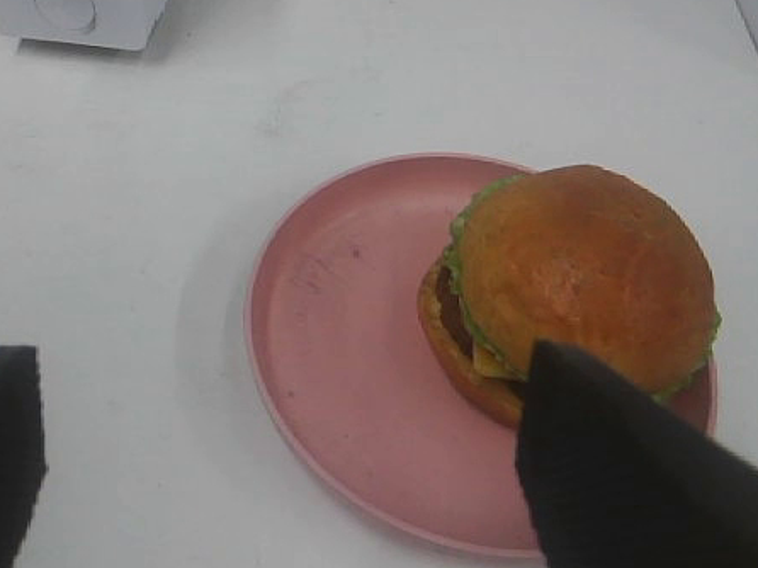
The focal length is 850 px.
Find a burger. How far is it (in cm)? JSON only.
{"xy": [578, 279], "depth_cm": 32.6}
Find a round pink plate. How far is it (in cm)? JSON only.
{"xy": [349, 305], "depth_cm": 41.8}
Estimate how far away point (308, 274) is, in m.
0.425
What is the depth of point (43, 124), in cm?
50.1
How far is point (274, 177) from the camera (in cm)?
47.9
